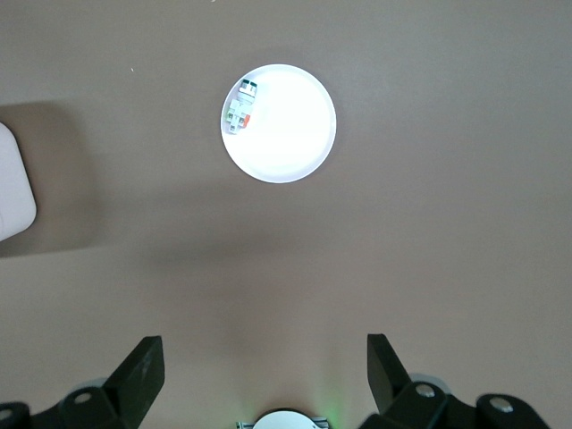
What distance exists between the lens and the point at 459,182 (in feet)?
1.904

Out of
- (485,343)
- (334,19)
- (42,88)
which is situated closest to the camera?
(334,19)

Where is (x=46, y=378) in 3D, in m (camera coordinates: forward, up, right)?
(0.695, -0.330, -0.491)

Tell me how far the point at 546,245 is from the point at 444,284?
0.187 meters

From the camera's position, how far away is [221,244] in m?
0.617

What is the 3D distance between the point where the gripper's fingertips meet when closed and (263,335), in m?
0.525

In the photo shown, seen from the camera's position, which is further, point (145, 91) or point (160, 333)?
point (160, 333)

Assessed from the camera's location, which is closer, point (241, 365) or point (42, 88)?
point (42, 88)

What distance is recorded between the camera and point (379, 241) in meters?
0.609

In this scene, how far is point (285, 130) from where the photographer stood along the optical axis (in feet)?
1.855

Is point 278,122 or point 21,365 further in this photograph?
point 21,365

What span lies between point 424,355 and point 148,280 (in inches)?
21.37

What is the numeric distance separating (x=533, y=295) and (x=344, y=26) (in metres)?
0.576

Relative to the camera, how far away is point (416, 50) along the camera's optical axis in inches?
21.00

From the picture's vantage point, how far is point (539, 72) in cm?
53.6

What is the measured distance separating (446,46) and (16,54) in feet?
2.227

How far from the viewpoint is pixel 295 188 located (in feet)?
1.936

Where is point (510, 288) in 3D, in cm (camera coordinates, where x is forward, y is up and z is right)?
(62.5, -13.2, 40.6)

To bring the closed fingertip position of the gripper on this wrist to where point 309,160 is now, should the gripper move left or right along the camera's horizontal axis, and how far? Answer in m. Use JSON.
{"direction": "right", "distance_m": 0.047}

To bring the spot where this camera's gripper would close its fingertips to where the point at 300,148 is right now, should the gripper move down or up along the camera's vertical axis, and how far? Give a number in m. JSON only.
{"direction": "up", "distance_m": 0.170}

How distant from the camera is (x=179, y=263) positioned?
24.71 inches

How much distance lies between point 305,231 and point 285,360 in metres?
0.264

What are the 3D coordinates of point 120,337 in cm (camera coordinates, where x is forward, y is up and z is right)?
(66.8, -23.6, -32.6)

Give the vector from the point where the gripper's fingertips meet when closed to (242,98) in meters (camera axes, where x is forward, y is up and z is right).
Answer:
(0.363, 0.239, -0.058)

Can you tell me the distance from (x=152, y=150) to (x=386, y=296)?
0.486 metres

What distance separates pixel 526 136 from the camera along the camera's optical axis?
1.836 ft

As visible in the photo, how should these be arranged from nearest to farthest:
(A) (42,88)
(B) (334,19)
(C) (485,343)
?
(B) (334,19)
(A) (42,88)
(C) (485,343)
